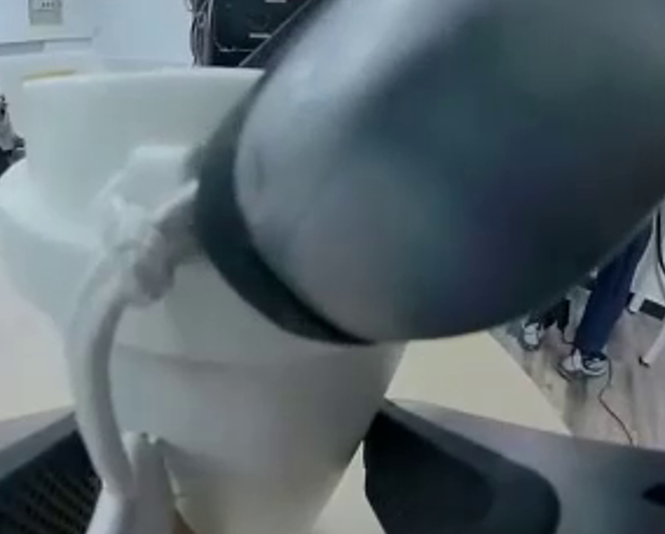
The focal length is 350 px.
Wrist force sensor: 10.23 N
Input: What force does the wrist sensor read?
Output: 10.23 N
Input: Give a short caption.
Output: Wrist view of a white handled vessel and a dark rounded object
Input: Camera distance of the spot @ (x=190, y=345)? No need to be exact.
Output: 0.04 m.
Input: Relative to the camera, is the spot at pixel (x=457, y=497) farther off than the spot at pixel (x=48, y=59)?
Output: No.
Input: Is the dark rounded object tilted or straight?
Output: Tilted
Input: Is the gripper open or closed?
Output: The gripper is open, with its jaws apart.
